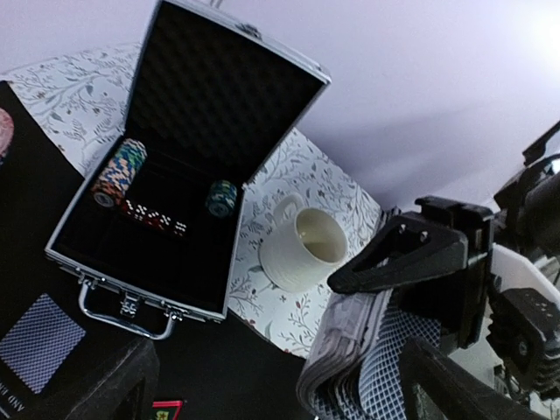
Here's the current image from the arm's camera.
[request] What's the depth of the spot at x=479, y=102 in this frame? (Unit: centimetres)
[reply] 53.7 centimetres
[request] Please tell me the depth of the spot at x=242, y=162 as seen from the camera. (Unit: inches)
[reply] 16.4 inches
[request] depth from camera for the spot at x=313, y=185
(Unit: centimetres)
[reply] 60.1 centimetres
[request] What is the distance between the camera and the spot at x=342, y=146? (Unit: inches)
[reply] 29.3 inches
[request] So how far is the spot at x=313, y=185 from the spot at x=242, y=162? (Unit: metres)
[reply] 0.222 metres
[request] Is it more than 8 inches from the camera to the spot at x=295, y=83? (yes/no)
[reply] yes
